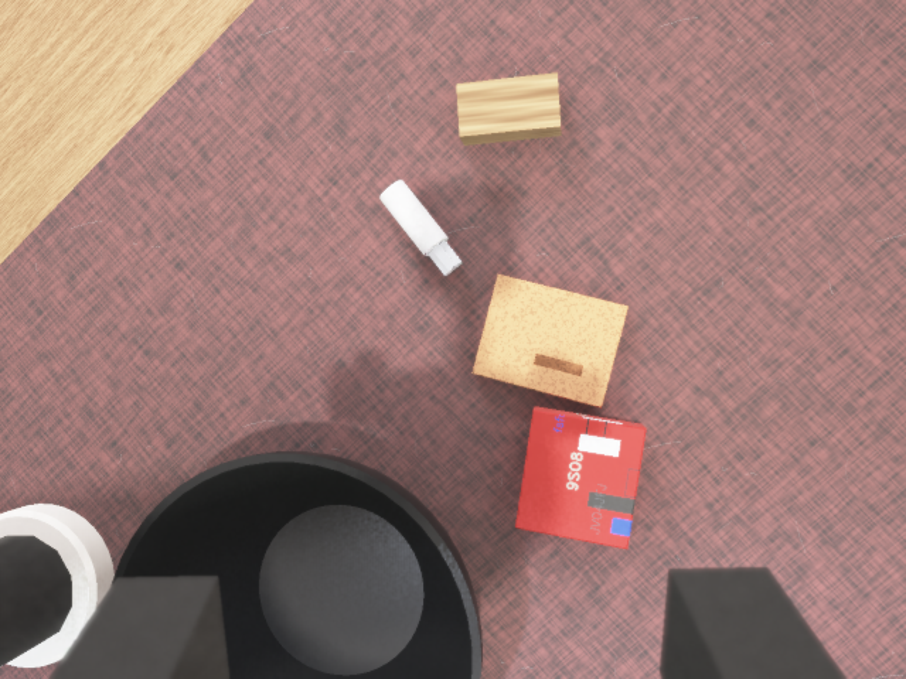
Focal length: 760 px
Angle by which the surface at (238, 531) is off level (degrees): 56°
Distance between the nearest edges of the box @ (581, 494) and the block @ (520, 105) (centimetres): 14 centimeters
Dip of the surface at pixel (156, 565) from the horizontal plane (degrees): 76°
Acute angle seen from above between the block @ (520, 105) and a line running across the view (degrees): 4°
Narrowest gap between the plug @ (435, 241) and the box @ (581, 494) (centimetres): 8 centimeters
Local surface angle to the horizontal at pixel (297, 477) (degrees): 61°
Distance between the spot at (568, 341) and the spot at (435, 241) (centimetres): 9 centimeters
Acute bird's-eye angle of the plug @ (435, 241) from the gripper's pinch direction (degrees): 52°
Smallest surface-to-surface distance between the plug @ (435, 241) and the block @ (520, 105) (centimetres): 4 centimeters
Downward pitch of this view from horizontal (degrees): 82°
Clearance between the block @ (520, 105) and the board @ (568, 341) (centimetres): 7 centimeters
